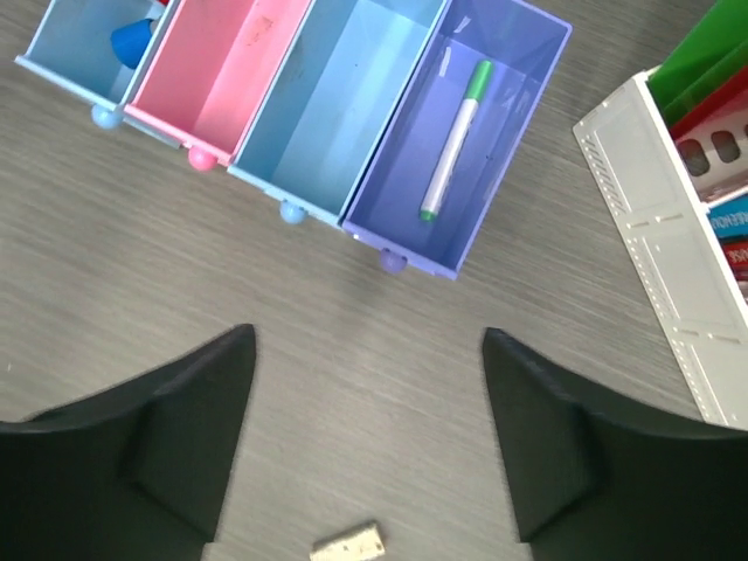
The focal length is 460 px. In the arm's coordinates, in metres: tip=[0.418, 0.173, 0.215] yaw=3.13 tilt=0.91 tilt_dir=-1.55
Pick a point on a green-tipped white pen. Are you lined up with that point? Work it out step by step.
Green-tipped white pen: pixel (484, 70)
Where the gripper would land if it went straight down: (383, 314)
Offset right in the picture ≈ 0.071 m
Offset up in the picture ≈ 0.174 m
Picture right, in the arm's axes = (cos(yaw), sin(yaw)) = (cos(3.13), sin(3.13)) = (-1.000, 0.012)
Picture up, in the arm's axes = (-sin(yaw), cos(yaw)) = (-0.012, -1.000)
Move = offset right * picture right + offset up * picture up = 0.071 * (-1.000, 0.012) + 0.174 * (-0.012, -1.000) = (-0.073, -0.173) m
Target = tip + move = (0.418, 0.173) + (-0.073, -0.173) = (0.345, 0.000) m
Distance to move = sqrt((-0.073)^2 + (-0.173)^2) = 0.188 m
Lined up (within 0.02 m)? 0.188 >= 0.02, so no
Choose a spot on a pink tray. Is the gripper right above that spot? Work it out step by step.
Pink tray: pixel (224, 47)
Where the gripper would land if it went straight down: (383, 314)
Offset right in the picture ≈ -0.118 m
Offset up in the picture ≈ 0.196 m
Picture right, in the arm's axes = (cos(yaw), sin(yaw)) = (cos(3.13), sin(3.13)) = (-1.000, 0.012)
Picture up, in the arm's axes = (-sin(yaw), cos(yaw)) = (-0.012, -1.000)
Move = offset right * picture right + offset up * picture up = -0.118 * (-1.000, 0.012) + 0.196 * (-0.012, -1.000) = (0.116, -0.197) m
Target = tip + move = (0.418, 0.173) + (0.116, -0.197) = (0.534, -0.024) m
Distance to move = sqrt(0.116^2 + (-0.197)^2) = 0.229 m
Lined up (within 0.02 m)? 0.229 >= 0.02, so no
